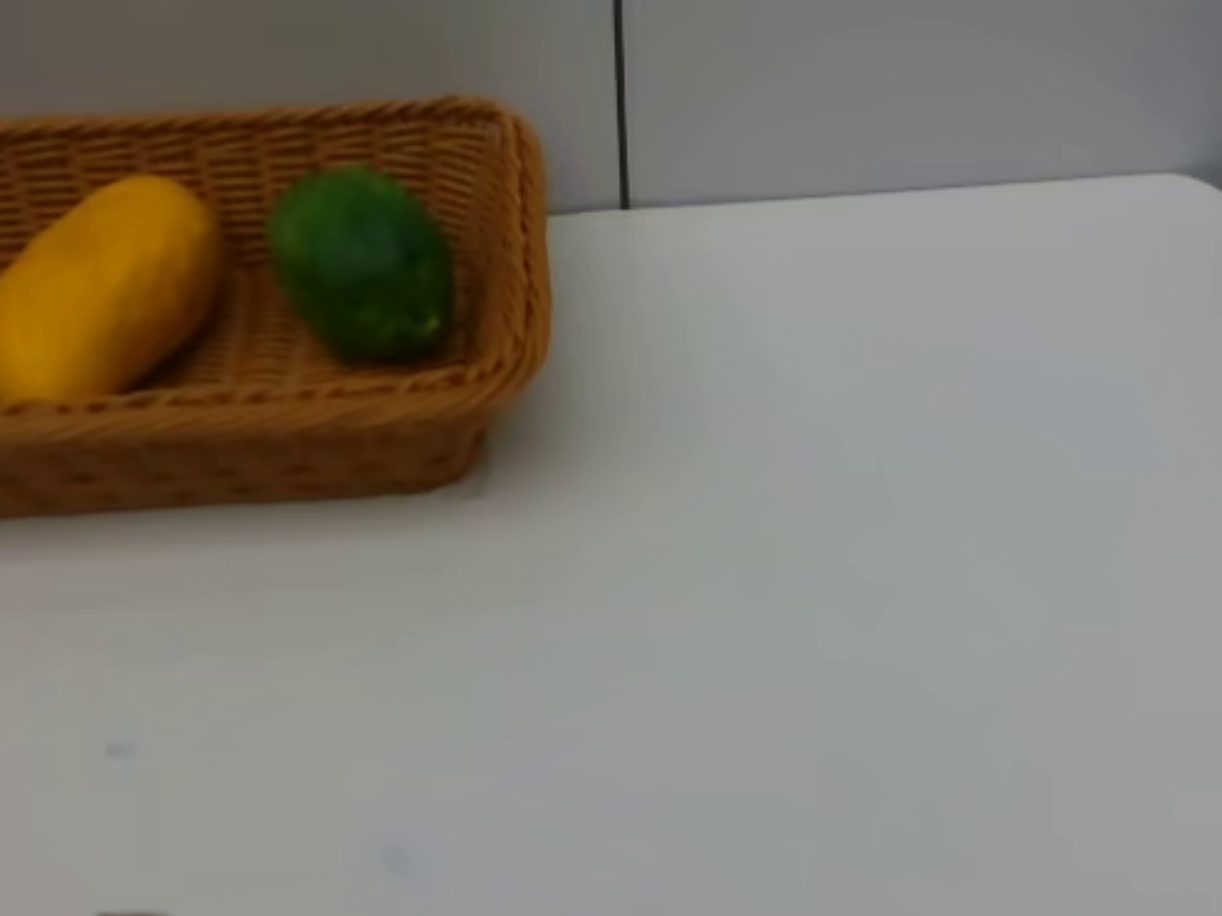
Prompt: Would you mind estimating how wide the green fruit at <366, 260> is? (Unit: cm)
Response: Around 6.7 cm

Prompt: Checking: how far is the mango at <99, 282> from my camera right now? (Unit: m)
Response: Around 0.554 m

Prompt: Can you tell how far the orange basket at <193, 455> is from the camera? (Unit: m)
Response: Around 0.514 m

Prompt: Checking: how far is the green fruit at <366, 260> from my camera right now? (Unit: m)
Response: Around 0.559 m

